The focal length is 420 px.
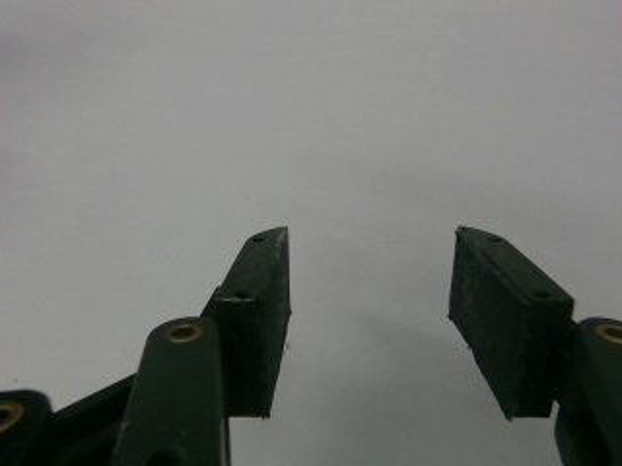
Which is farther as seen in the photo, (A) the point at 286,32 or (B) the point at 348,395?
(A) the point at 286,32

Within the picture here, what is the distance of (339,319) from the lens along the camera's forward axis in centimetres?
13.6

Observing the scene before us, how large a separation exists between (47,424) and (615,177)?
190 mm

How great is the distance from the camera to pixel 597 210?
0.491ft

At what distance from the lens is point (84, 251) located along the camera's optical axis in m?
0.163

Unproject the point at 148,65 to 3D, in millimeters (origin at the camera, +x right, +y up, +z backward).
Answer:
(-88, 92, -235)

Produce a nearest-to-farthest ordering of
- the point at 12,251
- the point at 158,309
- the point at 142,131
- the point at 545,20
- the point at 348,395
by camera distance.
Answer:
the point at 348,395 < the point at 158,309 < the point at 12,251 < the point at 142,131 < the point at 545,20

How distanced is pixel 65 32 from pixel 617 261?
1.026 feet

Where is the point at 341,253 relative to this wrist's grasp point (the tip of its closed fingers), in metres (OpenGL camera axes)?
(-0.005, -0.001, -0.039)

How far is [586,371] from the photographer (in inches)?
2.35

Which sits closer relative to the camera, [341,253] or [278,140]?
[341,253]

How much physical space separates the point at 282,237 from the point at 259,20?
0.203 metres

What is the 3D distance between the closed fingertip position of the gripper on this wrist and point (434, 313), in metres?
0.038

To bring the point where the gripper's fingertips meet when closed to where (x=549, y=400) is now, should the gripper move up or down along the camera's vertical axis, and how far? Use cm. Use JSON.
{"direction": "down", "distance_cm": 2.3}

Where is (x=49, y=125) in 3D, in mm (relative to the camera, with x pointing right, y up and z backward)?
(-126, 52, -211)

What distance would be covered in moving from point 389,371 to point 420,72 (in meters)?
0.151

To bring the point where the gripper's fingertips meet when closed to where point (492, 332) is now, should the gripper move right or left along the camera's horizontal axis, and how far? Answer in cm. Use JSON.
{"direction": "right", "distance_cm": 2.0}

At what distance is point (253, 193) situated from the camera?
17.2 cm

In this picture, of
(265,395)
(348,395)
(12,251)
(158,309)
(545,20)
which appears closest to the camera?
(265,395)

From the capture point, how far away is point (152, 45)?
24.6 cm

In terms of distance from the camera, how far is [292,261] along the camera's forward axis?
151 millimetres

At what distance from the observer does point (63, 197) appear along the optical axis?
0.595 feet

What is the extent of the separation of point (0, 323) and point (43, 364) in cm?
2.5

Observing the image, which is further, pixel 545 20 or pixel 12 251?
pixel 545 20

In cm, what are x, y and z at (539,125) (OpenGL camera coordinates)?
(10.0, 4.7, -17.9)

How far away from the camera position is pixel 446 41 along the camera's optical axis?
8.76 inches

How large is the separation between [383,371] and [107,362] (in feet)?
0.283
